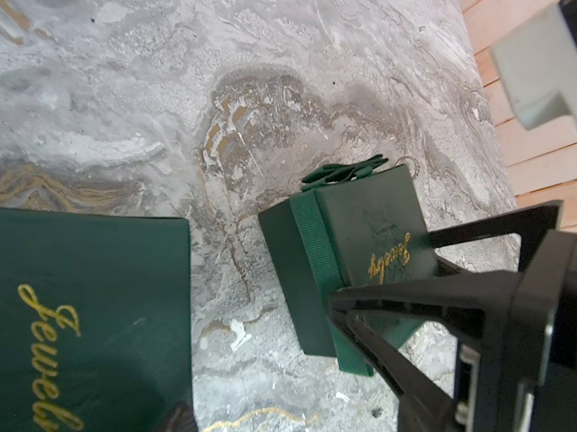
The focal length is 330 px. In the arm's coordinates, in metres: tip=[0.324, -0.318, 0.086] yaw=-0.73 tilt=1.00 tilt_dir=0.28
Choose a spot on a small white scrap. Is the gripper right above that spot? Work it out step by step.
Small white scrap: at (237, 328)
Where the gripper would land: (195, 388)
Gap right in the image ≈ 0.020 m
Gap up in the image ≈ 0.024 m
Image right, in the arm's axes = (cos(yaw), sin(yaw)) = (cos(-0.73), sin(-0.73)) = (0.745, -0.667)
Image up, in the arm's axes = (-sin(yaw), cos(yaw)) = (0.667, 0.745)
Move = gap right × image right + gap up × image up = 0.020 × (0.745, -0.667) + 0.024 × (0.667, 0.745) = (0.031, 0.005) m
Target = tip + move = (0.324, -0.318) + (0.031, 0.005) = (0.355, -0.313) m
Distance to move = √(0.031² + 0.005²) = 0.031 m
Lined up (within 0.02 m)? 0.031 ≥ 0.02, so no
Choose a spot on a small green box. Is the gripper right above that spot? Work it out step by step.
Small green box: at (345, 234)
Where the gripper would land: (195, 388)
Gap right in the image ≈ 0.043 m
Gap up in the image ≈ 0.063 m
Image right, in the arm's axes = (cos(yaw), sin(yaw)) = (cos(-0.73), sin(-0.73)) = (0.745, -0.667)
Image up, in the arm's axes = (-sin(yaw), cos(yaw)) = (0.667, 0.745)
Move = gap right × image right + gap up × image up = 0.043 × (0.745, -0.667) + 0.063 × (0.667, 0.745) = (0.074, 0.018) m
Target = tip + move = (0.324, -0.318) + (0.074, 0.018) = (0.398, -0.300) m
Distance to move = √(0.074² + 0.018²) = 0.076 m
Lined up (within 0.02 m)? 0.076 ≥ 0.02, so no
